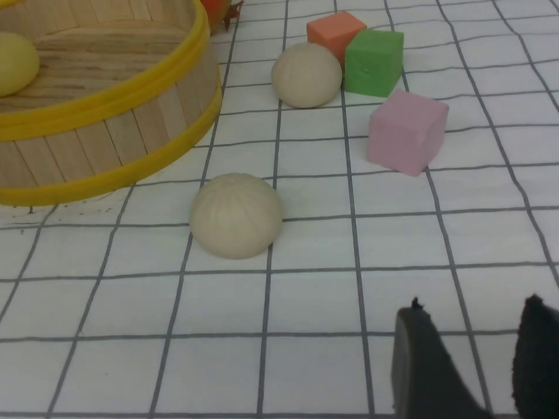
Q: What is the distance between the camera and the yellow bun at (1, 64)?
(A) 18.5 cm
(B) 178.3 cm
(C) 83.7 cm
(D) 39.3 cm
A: D
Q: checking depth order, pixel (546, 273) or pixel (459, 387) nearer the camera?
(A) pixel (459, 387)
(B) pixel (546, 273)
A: A
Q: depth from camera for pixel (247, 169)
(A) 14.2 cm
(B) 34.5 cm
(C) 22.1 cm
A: B
